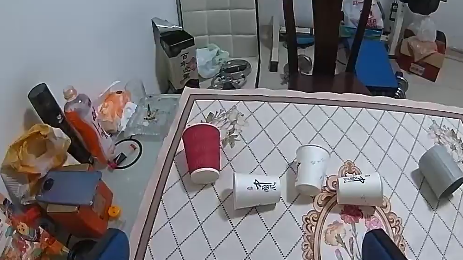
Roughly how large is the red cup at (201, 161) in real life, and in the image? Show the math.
Real size ≈ 12.9 cm
Edge pixels: (200, 124), (203, 184)
Size in pixels = √((203 − 200)² + (184 − 124)²) = 60 px
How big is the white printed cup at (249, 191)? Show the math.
Real size ≈ 9.2 cm
Edge pixels: (232, 191), (280, 191)
Size in pixels = 280 − 232 = 48 px
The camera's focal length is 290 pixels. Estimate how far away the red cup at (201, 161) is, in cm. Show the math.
Distance from the camera = focal length × real size / size in pixels = 290 × 12.9 / 60 = 62.4 cm
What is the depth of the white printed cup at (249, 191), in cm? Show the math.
Distance from the camera = focal length × real size / size in pixels = 290 × 9.2 / 48 = 55.6 cm
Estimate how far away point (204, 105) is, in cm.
77.9
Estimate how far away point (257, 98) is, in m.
0.78
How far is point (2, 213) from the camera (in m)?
0.41
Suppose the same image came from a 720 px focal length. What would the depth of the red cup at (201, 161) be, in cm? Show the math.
Distance from the camera = focal length × real size / size in pixels = 720 × 12.9 / 60 = 154.8 cm
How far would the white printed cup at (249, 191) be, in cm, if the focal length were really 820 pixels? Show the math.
Distance from the camera = focal length × real size / size in pixels = 820 × 9.2 / 48 = 157.2 cm
